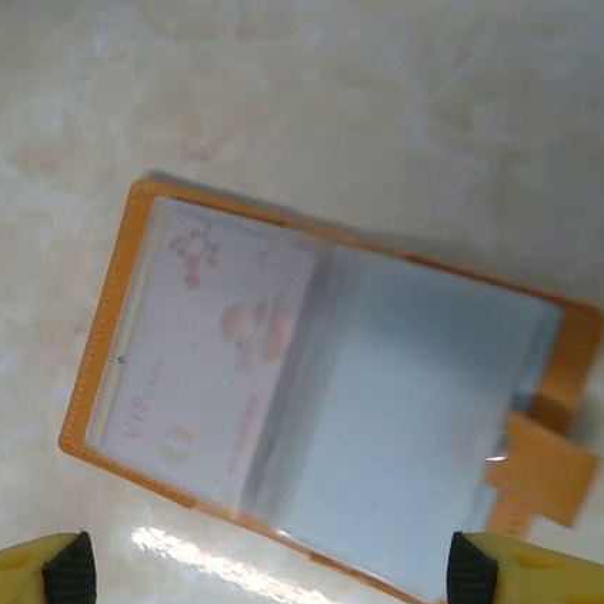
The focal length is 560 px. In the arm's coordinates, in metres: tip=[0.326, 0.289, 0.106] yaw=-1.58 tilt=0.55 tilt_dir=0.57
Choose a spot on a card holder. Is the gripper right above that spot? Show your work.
Card holder: pixel (326, 414)
Where the gripper would land: (355, 465)
Error right in the image ≈ -0.009 m
Error up in the image ≈ 0.015 m
Image right, in the arm's axes = (cos(yaw), sin(yaw)) = (cos(-1.58), sin(-1.58)) = (-0.009, -1.000)
Image up, in the arm's axes = (-sin(yaw), cos(yaw)) = (1.000, -0.009)
Move = error right · image right + error up · image up = -0.009 · (-0.009, -1.000) + 0.015 · (1.000, -0.009) = (0.015, 0.009) m
Goal = tip + move = (0.326, 0.289) + (0.015, 0.009) = (0.341, 0.298) m
Length of the move = √(0.015² + 0.009²) = 0.017 m
Lined up (within 0.02 m)? 0.017 < 0.02, so yes
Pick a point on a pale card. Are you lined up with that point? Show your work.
Pale card: pixel (206, 366)
Where the gripper would land: (355, 465)
Error right in the image ≈ -0.049 m
Error up in the image ≈ 0.031 m
Image right, in the arm's axes = (cos(yaw), sin(yaw)) = (cos(-1.58), sin(-1.58)) = (-0.009, -1.000)
Image up, in the arm's axes = (-sin(yaw), cos(yaw)) = (1.000, -0.009)
Move = error right · image right + error up · image up = -0.049 · (-0.009, -1.000) + 0.031 · (1.000, -0.009) = (0.031, 0.049) m
Goal = tip + move = (0.326, 0.289) + (0.031, 0.049) = (0.357, 0.338) m
Length of the move = √(0.031² + 0.049²) = 0.058 m
Lined up (within 0.02 m)? 0.058 ≥ 0.02, so no
